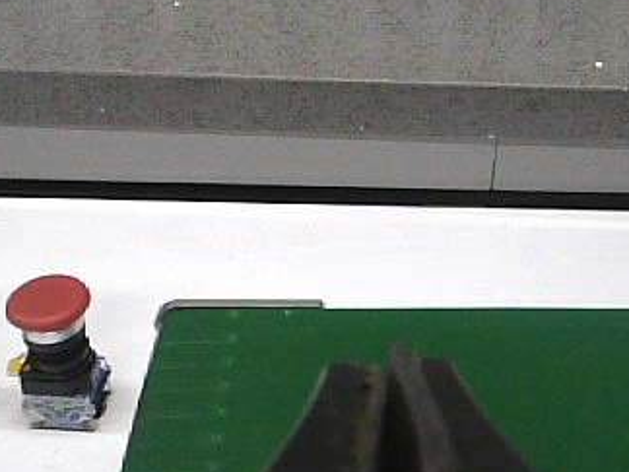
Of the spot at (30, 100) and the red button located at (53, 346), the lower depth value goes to the red button located at (53, 346).
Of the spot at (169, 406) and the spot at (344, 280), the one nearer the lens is the spot at (169, 406).
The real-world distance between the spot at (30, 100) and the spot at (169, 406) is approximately 11.5 in.
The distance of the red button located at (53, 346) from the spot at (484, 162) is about 12.1 in.
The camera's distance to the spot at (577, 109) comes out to 23.3 in.
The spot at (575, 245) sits 24.0 in from the camera.
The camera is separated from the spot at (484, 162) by 24.9 in.
